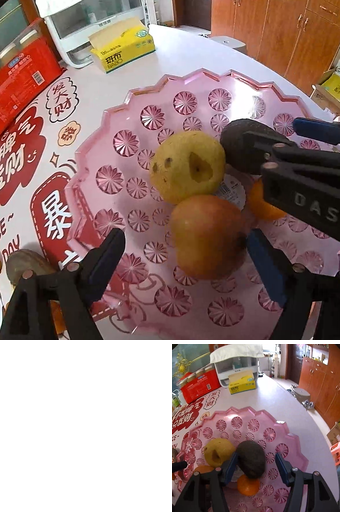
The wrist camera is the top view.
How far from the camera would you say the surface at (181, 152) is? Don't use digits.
fifteen centimetres

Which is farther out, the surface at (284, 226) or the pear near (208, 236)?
the surface at (284, 226)

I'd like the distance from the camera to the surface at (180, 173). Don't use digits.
fourteen centimetres

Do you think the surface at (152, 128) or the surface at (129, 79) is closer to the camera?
the surface at (152, 128)

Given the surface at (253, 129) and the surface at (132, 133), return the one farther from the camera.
the surface at (132, 133)

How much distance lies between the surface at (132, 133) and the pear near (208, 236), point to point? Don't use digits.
thirteen centimetres

